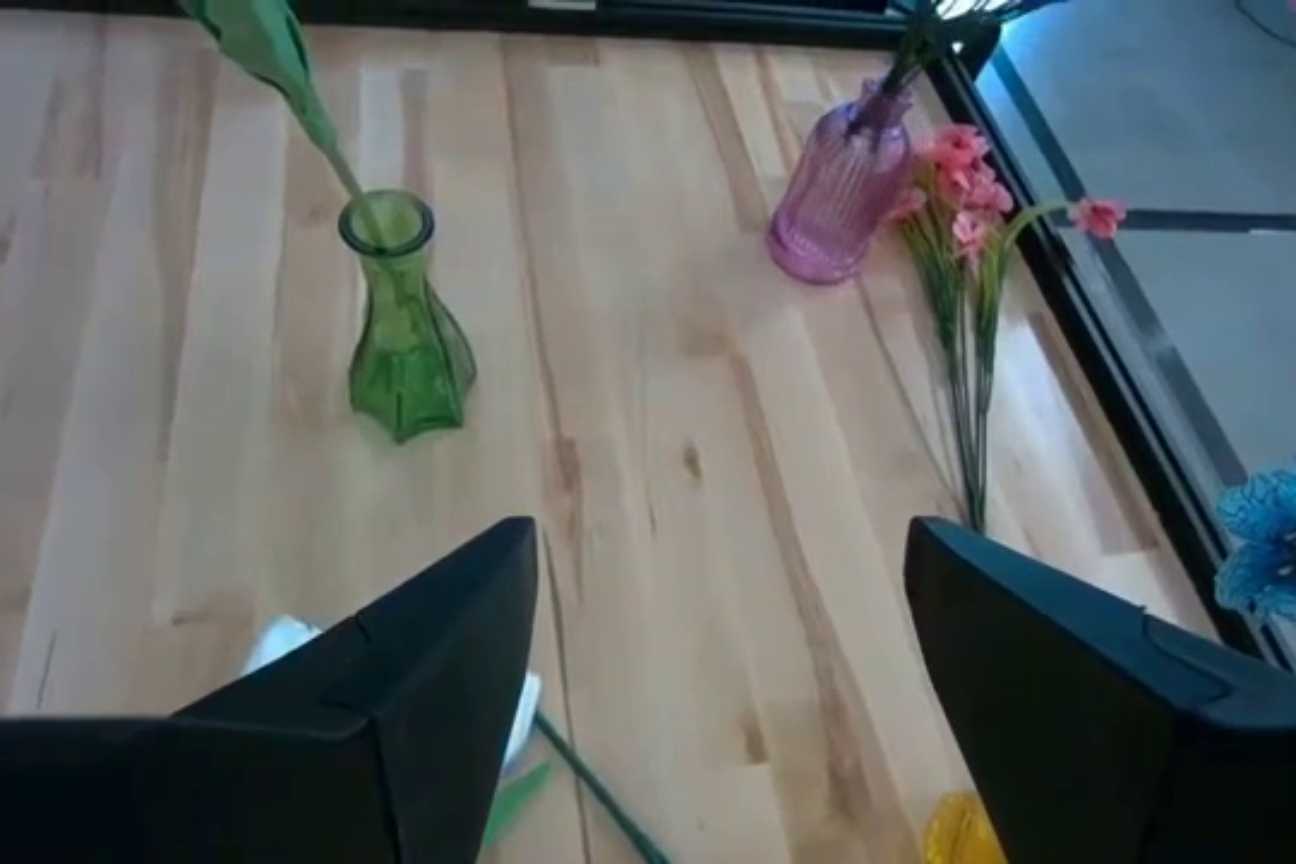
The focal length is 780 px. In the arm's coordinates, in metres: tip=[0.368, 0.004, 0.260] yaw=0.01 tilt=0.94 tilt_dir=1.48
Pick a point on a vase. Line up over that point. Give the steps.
Vase: pixel (414, 358)
Going straight down, the gripper lands at: (601, 802)
Error right in the image ≈ -0.104 m
Error up in the image ≈ 0.183 m
Image right, in the arm's axes = (cos(yaw), sin(yaw)) = (cos(0.01), sin(0.01)) = (1.000, 0.010)
Image up, in the arm's axes = (-sin(yaw), cos(yaw)) = (-0.010, 1.000)
Move = error right · image right + error up · image up = -0.104 · (1.000, 0.010) + 0.183 · (-0.010, 1.000) = (-0.106, 0.182) m
Goal = tip + move = (0.368, 0.004) + (-0.106, 0.182) = (0.262, 0.186) m
Distance to move = √((-0.106)² + 0.182²) = 0.211 m
Lined up to begin with (within 0.02 m)? 0.211 ≥ 0.02, so no
